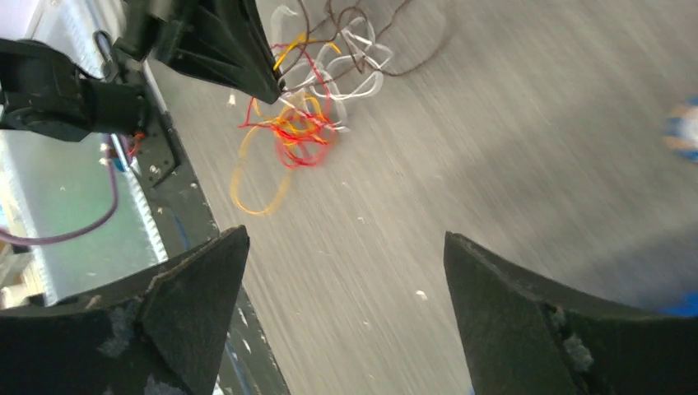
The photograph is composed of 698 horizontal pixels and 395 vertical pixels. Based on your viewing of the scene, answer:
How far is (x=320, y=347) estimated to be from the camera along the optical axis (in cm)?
34.7

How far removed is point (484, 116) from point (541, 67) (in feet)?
0.153

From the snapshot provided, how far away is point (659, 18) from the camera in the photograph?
0.206m

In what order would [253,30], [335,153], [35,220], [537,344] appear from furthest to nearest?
1. [35,220]
2. [335,153]
3. [253,30]
4. [537,344]

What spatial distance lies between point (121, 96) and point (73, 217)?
0.282 metres

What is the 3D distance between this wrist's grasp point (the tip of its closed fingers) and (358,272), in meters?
0.178

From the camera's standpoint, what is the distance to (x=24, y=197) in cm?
67.1

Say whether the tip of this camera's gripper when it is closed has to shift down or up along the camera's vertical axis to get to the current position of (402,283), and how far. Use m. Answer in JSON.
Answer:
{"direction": "down", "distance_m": 0.054}

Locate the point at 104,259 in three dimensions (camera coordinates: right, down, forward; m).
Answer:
(-0.374, 0.093, 0.536)

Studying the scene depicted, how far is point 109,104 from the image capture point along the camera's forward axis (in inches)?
16.10

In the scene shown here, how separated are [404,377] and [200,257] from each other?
25.6cm

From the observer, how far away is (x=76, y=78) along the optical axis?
1.242 feet

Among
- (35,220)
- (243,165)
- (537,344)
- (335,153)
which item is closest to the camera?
(537,344)

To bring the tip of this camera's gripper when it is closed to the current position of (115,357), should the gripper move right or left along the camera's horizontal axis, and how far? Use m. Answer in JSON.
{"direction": "left", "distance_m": 0.042}

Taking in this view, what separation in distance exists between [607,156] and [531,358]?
0.199 m

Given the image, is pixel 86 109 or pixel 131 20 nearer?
pixel 131 20

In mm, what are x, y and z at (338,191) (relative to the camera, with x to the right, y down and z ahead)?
(-11, -7, 324)

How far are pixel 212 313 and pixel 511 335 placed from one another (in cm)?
8.9

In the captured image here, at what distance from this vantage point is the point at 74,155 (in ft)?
1.851

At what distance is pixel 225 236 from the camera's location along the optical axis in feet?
0.422

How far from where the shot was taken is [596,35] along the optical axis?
22.1 cm

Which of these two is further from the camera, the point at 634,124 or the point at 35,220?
the point at 35,220

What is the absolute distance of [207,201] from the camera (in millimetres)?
416

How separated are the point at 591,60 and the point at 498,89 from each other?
0.185 ft

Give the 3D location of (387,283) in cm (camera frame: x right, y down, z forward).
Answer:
(3.1, 7.3, 30.6)

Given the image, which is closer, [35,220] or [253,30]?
[253,30]

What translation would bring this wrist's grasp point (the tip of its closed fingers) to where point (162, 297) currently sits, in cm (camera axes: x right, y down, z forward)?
(-4.1, 0.6, -6.6)
